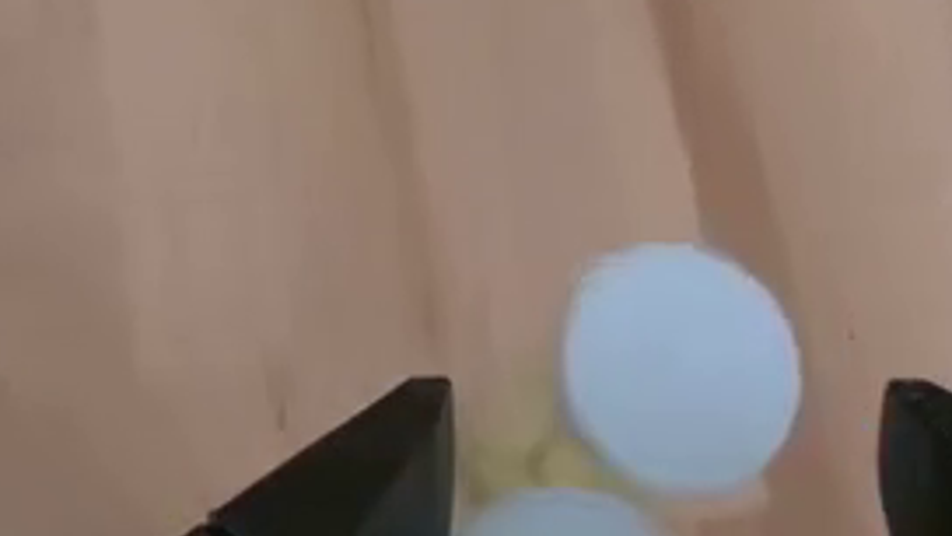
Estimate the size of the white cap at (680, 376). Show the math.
True span ≈ 2.6 cm
Opposite edges: (680, 246), (680, 495)
Span in the image = 495 − 246 = 249 px
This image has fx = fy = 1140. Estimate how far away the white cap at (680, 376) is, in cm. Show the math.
Distance from the camera = focal length × true span ÷ span in the image = 1140 × 2.6 ÷ 249 = 11.9 cm
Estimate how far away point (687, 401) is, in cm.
11.7
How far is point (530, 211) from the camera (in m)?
0.19
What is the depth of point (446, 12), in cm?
19.8
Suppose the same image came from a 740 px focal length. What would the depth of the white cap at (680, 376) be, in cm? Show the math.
Distance from the camera = focal length × true span ÷ span in the image = 740 × 2.6 ÷ 249 = 7.7 cm
